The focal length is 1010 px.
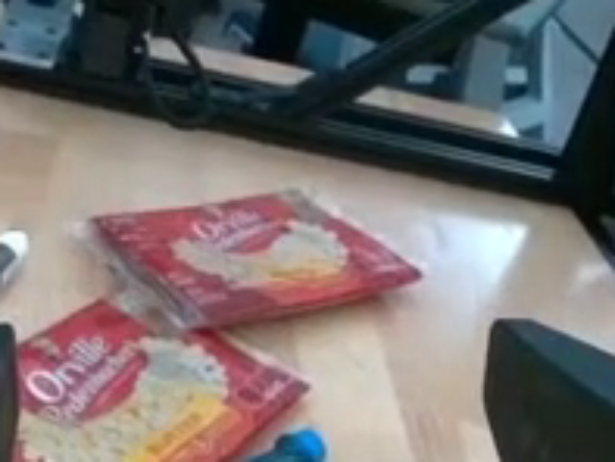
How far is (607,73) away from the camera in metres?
0.726

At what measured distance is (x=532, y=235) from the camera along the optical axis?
2.297 ft

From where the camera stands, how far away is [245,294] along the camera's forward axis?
1.643ft

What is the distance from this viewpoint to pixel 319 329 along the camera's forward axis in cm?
52.0

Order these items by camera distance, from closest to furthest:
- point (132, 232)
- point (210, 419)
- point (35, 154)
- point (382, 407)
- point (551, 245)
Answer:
point (210, 419)
point (382, 407)
point (132, 232)
point (35, 154)
point (551, 245)

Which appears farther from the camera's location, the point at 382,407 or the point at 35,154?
the point at 35,154

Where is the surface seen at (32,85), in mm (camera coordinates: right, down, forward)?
(-190, -100, 677)

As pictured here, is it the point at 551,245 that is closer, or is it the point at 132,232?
the point at 132,232

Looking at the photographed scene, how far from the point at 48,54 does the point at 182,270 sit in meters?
0.259

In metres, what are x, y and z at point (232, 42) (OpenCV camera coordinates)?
(-0.076, -0.187, 0.993)

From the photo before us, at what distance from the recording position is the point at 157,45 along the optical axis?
0.773m

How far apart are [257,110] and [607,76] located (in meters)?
0.240

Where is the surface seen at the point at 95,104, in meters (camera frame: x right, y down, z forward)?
(-0.148, -0.087, 0.686)

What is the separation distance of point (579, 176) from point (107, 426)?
1.516 feet

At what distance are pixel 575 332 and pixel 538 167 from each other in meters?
0.197

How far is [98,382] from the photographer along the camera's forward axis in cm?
41.6

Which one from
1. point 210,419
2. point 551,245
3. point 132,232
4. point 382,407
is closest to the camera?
point 210,419

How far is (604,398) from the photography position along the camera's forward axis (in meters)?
0.089

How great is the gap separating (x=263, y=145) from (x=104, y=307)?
266mm

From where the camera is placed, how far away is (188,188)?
0.616 meters

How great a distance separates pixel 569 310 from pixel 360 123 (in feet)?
0.718

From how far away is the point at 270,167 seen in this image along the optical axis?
67.7 centimetres
